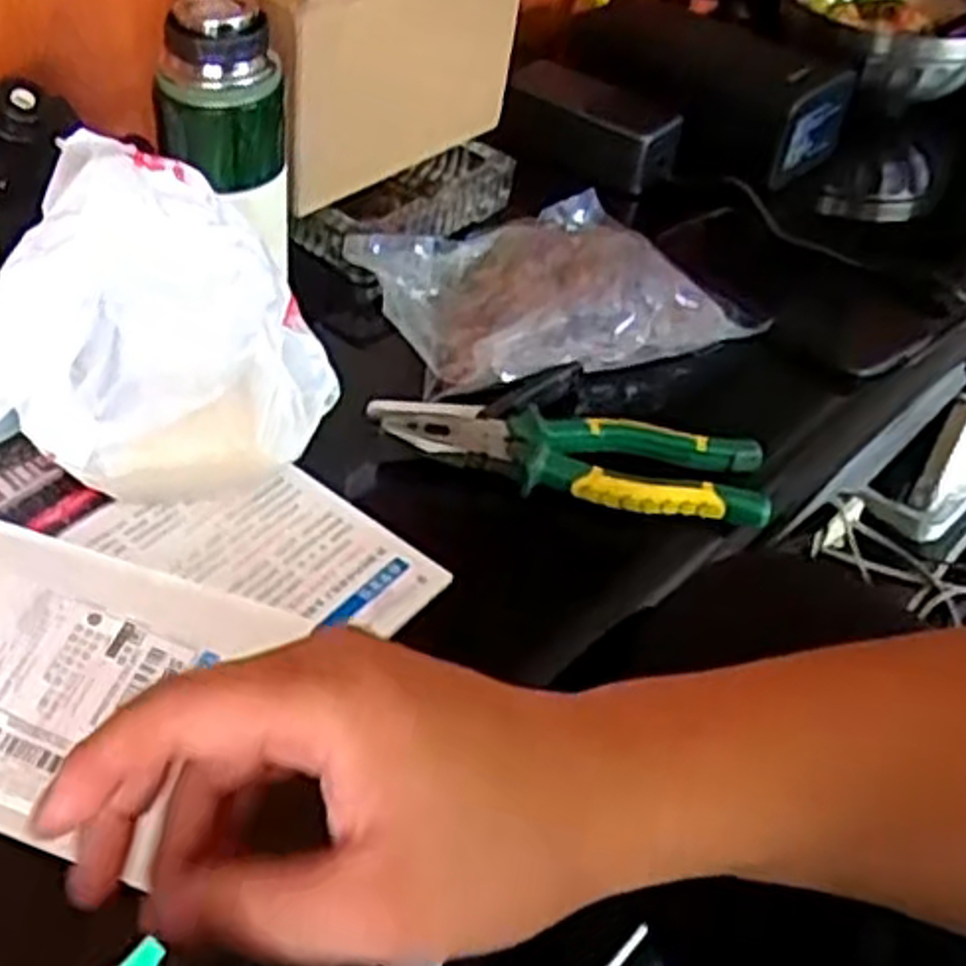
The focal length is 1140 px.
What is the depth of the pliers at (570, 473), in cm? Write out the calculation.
Edges: (377, 424), (755, 488)
Real span across the line of sight ≈ 20.0 cm
Span in the image = sqrt((755 - 377)^2 + (488 - 424)^2) = 383 px
Distance = focal length * real span / span in the image = 1140 * 20.0 / 383 = 59.5 cm
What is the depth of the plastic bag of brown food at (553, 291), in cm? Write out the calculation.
Edges: (345, 243), (764, 326)
Real span across the line of sight ≈ 25.7 cm
Span in the image = sqrt((764 - 345)^2 + (326 - 243)^2) = 427 px
Distance = focal length * real span / span in the image = 1140 * 25.7 / 427 = 68.6 cm
